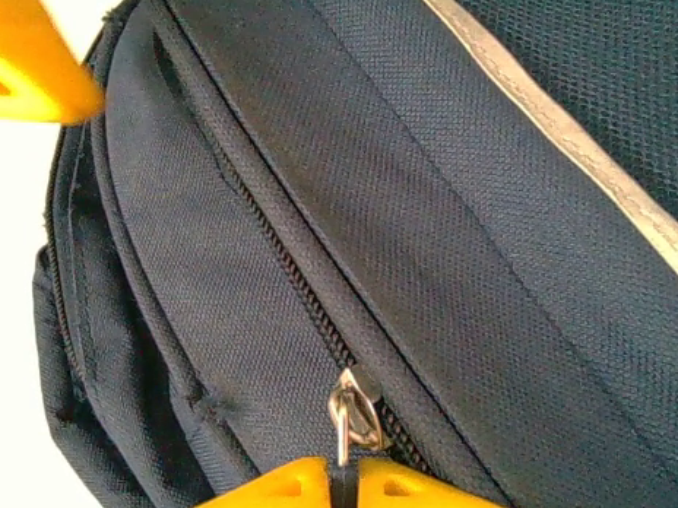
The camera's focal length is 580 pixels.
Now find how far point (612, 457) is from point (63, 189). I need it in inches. They're about 6.1 in apart.
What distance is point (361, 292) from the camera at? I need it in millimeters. Estimated at 96 mm.
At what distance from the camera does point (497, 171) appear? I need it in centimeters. It's 10.6 cm away.
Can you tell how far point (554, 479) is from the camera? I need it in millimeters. Looks like 86 mm.
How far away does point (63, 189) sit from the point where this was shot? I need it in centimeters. It's roughly 16.8 cm from the lens.
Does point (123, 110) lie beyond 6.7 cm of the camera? yes
